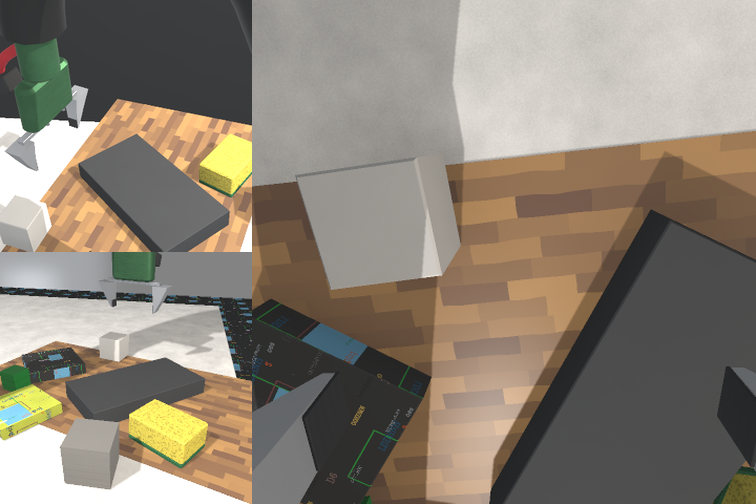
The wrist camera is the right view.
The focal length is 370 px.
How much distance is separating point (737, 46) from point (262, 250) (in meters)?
0.274

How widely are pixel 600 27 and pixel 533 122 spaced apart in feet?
0.176

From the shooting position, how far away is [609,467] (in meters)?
0.214

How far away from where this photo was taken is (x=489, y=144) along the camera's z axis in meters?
0.195

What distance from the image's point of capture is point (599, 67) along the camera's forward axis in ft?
0.596

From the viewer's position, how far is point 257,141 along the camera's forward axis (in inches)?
7.96

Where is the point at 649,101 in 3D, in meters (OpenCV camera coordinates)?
(0.074, -0.077, 0.185)

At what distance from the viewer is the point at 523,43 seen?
0.181 metres

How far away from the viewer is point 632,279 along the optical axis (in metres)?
0.183

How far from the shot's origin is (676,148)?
189mm

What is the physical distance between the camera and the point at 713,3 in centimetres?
17.1

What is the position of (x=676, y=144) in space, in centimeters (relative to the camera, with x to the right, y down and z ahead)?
(9.0, -5.6, 18.9)

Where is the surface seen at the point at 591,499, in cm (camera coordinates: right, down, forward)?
(5.3, 14.9, 22.1)

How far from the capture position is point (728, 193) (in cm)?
19.4

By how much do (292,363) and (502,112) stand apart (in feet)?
0.590

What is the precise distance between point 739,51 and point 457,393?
24.6 centimetres
